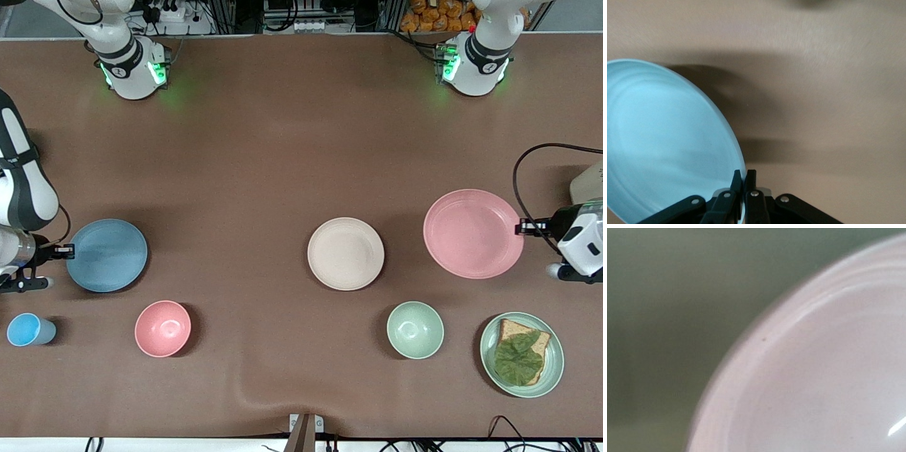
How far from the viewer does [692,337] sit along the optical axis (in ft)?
1.298

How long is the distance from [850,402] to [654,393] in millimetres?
279

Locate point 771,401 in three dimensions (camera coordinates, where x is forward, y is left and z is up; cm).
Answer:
(16.0, -0.6, -2.7)

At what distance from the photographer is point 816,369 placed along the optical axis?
0.531ft

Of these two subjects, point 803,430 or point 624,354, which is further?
point 624,354

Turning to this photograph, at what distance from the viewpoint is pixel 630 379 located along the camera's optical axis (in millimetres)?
391

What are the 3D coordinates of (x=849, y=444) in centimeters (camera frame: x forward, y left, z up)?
(18.7, -4.5, -5.2)

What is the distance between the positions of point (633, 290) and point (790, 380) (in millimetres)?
249

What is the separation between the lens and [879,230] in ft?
1.365

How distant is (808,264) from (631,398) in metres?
0.241

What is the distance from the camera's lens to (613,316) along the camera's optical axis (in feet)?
1.183

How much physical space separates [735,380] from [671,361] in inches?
10.48

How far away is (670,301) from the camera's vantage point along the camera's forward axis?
1.226 ft

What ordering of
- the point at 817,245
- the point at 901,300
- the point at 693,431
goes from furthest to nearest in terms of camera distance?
the point at 817,245 → the point at 901,300 → the point at 693,431

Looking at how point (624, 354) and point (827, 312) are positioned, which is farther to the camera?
point (624, 354)

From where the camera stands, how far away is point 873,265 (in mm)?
149

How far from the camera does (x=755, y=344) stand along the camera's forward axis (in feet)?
0.462

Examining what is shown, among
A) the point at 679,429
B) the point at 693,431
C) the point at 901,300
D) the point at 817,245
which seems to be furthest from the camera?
the point at 679,429

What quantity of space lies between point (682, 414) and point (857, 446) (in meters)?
0.275

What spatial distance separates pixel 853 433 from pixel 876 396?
21 mm

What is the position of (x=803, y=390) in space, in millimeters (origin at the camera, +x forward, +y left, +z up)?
(165, -20, -22)

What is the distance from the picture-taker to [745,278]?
1.277 ft

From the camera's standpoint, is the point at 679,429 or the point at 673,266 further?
the point at 679,429
